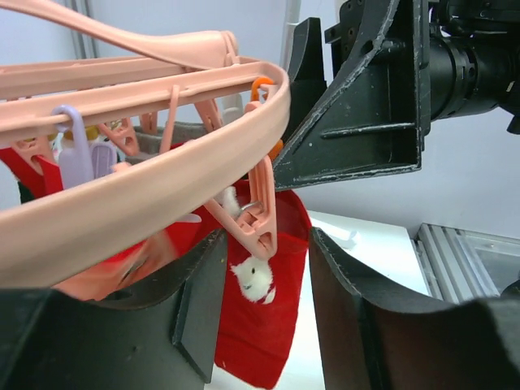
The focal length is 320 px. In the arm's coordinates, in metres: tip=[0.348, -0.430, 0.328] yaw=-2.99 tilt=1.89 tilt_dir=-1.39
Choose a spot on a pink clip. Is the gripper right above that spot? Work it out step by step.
Pink clip: at (256, 223)
Where the gripper would land: (266, 236)
Error right in the image ≈ -0.005 m
Error up in the image ≈ 0.003 m
Image right, in the arm's axes = (cos(yaw), sin(yaw)) = (cos(-2.99), sin(-2.99)) = (-0.989, -0.151)
Image up, in the arm's axes = (-sin(yaw), cos(yaw)) = (0.151, -0.989)
Move = error right · image right + error up · image up = -0.005 · (-0.989, -0.151) + 0.003 · (0.151, -0.989) = (0.005, -0.002) m
New position = tip + move = (0.348, -0.430) + (0.005, -0.002) = (0.353, -0.432) m
Length of the move = √(0.005² + (-0.002)²) = 0.005 m
Lined up (within 0.02 m)? 0.005 < 0.02, so yes
